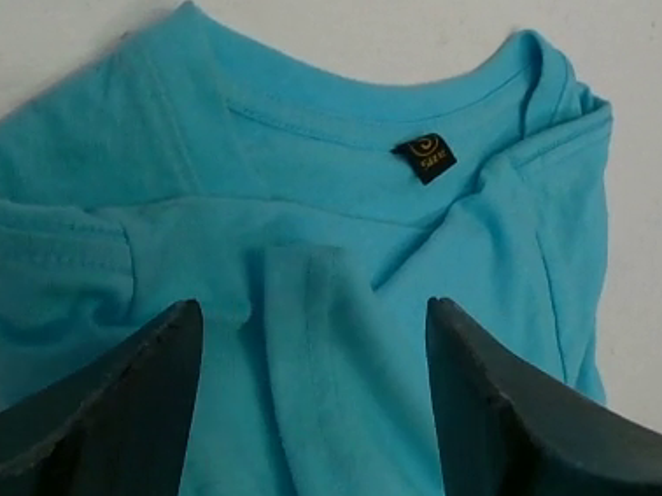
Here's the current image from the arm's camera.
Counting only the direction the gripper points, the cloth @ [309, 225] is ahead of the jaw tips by 5 centimetres.
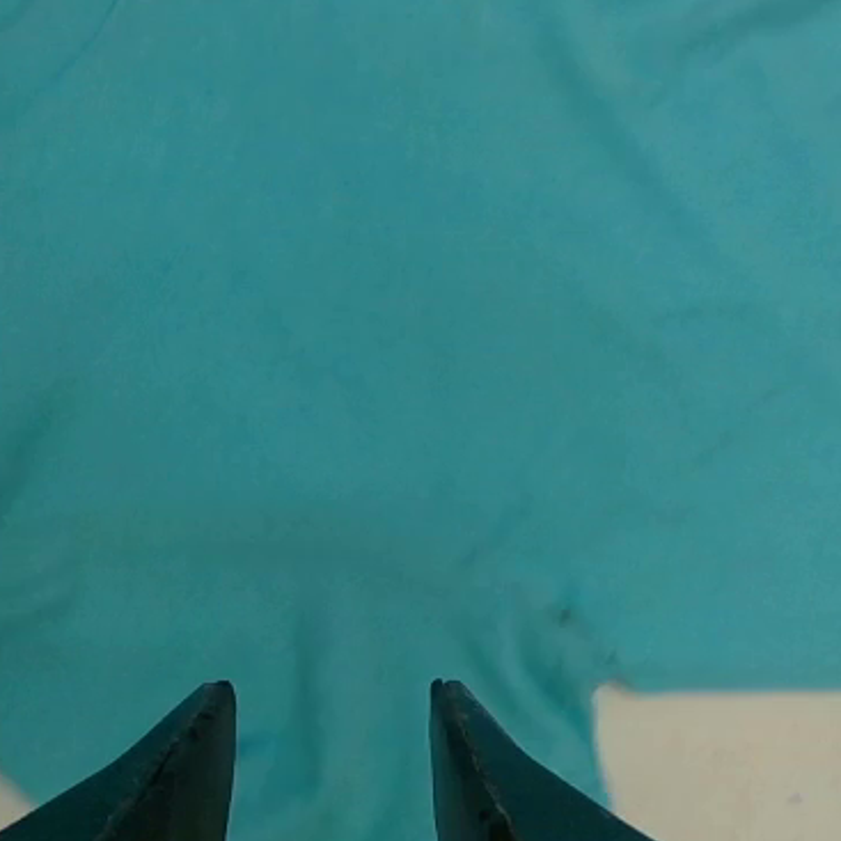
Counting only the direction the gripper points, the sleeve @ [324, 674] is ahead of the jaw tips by 7 centimetres.
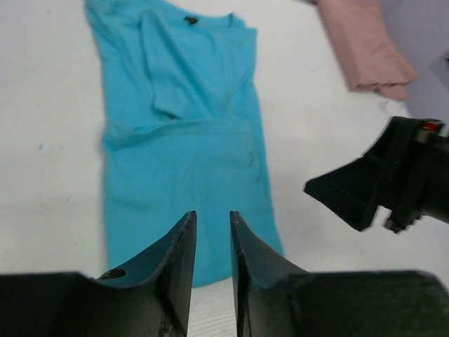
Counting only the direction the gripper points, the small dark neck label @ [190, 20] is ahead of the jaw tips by 38 centimetres.
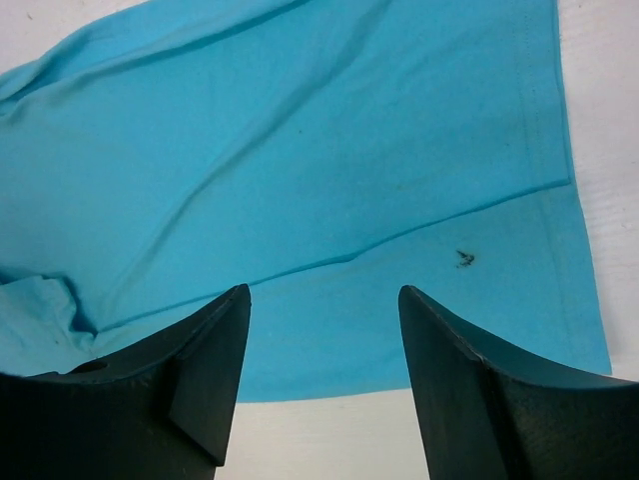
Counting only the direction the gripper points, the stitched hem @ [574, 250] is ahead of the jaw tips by 6 centimetres.
